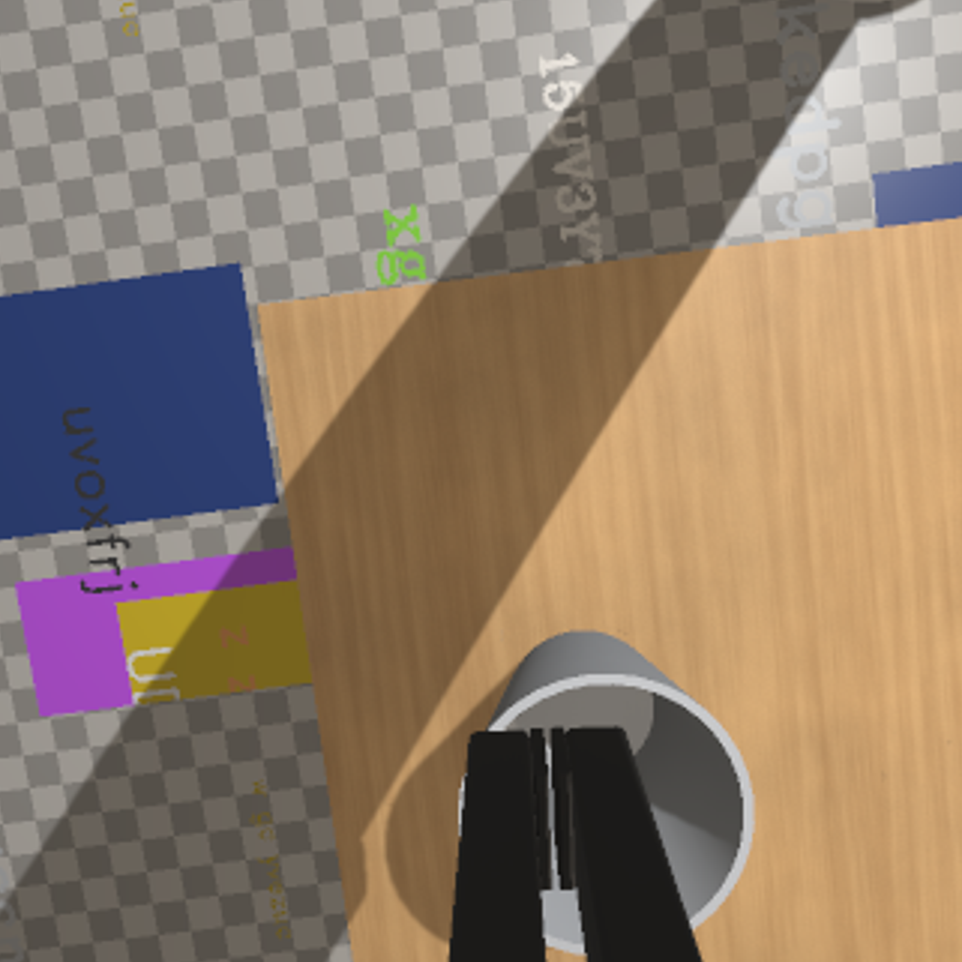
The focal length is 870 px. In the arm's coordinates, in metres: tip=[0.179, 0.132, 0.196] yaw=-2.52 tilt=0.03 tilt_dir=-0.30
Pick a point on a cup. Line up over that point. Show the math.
Cup: at (666, 750)
Spot straight below the gripper: (531, 555)
Offset right in the image ≈ 0.046 m
Offset up in the image ≈ -0.068 m
Image right, in the arm's axes = (cos(yaw), sin(yaw)) = (cos(-2.52), sin(-2.52)) = (-0.813, -0.582)
Image up, in the arm's axes = (-sin(yaw), cos(yaw)) = (0.582, -0.813)
Move = offset right × image right + offset up × image up = 0.046 × (-0.813, -0.582) + (-0.068) × (0.582, -0.813) = (-0.077, 0.029) m
Goal = tip + move = (0.179, 0.132) + (-0.077, 0.029) = (0.102, 0.161) m
Length of the move = √((-0.077)² + 0.029²) = 0.082 m
Already lined up (within 0.02 m)? 0.082 ≥ 0.02, so no
